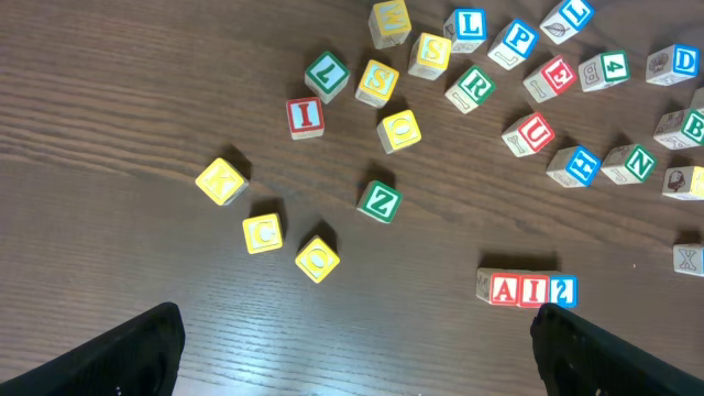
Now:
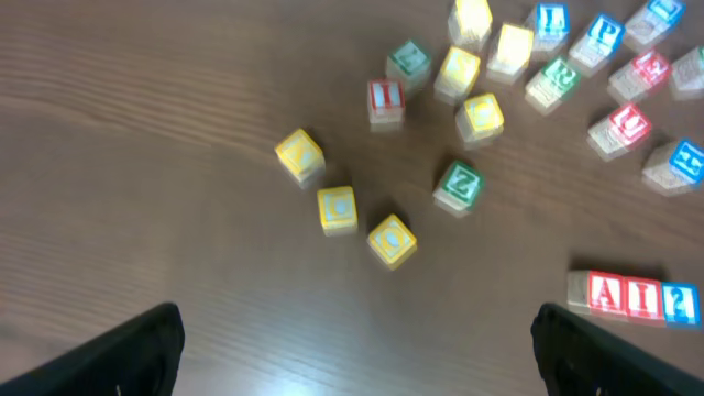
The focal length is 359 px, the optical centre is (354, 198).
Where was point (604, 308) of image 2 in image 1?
[502, 303]
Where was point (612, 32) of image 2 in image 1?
[525, 39]
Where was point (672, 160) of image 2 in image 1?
[568, 167]
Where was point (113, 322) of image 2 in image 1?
[52, 357]
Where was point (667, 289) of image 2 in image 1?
[554, 282]
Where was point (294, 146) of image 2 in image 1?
[214, 177]
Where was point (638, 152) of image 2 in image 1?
[543, 155]
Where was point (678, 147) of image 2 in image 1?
[573, 156]
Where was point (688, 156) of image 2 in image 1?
[581, 163]
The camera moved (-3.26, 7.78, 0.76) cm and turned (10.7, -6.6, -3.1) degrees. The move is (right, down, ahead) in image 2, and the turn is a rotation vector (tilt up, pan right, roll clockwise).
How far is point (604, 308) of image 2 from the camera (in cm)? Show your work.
In image 1: (502, 303)
Lens distortion: small
Corrected for the turn = (502, 303) rotated by (-10.7, 6.6, 3.1) degrees = (559, 401)
Shift in y = 401 - 308 = 93 px
Pixels from centre = 401 - 198 = 203 px
Depth = (focal length * move down - pixels from centre * move ahead) / shift = (359 * 7.78 - 203 * 0.76) / 93 = (2793.02 - 154.28) / 93 = 2638.74 / 93 = 28.4 cm
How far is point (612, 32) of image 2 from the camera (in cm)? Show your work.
In image 1: (525, 39)
Lens distortion: small
Corrected for the turn = (525, 39) rotated by (-10.7, 6.6, 3.1) degrees = (573, 117)
Shift in y = 117 - 32 = 85 px
Pixels from centre = 117 - 198 = -81 px
Depth = (focal length * move down - pixels from centre * move ahead) / shift = (359 * 7.78 - (-81) * 0.76) / 85 = (2793.02 - (-61.56)) / 85 = 2854.58 / 85 = 33.6 cm
